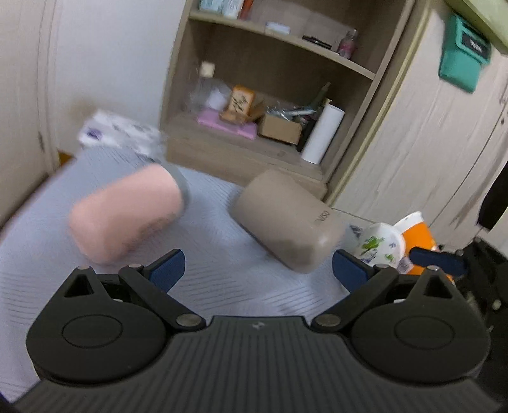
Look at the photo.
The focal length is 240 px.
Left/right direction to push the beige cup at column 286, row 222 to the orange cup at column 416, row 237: right.
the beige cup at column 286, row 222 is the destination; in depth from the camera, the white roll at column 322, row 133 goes closer
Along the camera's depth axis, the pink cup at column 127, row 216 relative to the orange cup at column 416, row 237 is closer.
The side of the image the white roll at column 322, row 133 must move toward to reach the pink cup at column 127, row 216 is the left.
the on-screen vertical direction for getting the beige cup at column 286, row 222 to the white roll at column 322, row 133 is up
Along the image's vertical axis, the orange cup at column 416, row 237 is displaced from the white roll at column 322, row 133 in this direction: down.
